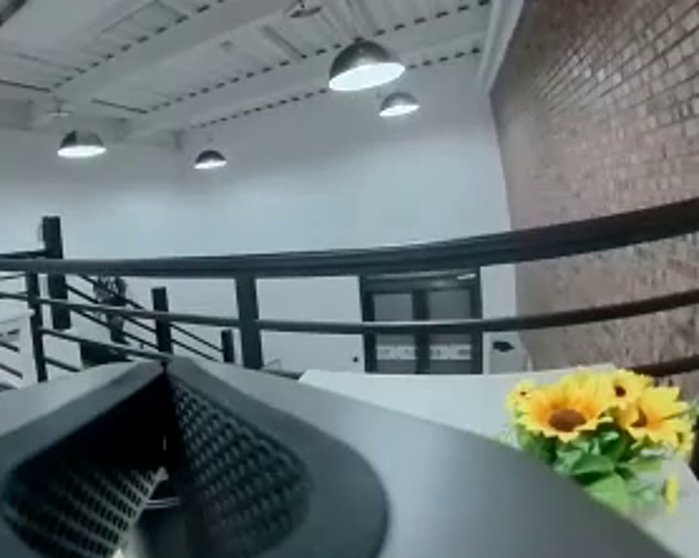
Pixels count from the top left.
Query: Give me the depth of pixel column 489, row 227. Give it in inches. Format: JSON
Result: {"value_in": 212.1}
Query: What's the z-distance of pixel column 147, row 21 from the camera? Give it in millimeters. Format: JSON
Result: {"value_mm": 2275}
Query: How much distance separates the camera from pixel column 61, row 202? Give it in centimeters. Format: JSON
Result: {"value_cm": 361.3}
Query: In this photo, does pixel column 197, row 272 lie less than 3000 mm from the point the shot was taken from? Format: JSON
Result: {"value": true}
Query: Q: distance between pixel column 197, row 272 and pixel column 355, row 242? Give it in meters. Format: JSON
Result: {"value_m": 4.556}
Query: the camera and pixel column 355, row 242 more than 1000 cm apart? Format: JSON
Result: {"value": false}
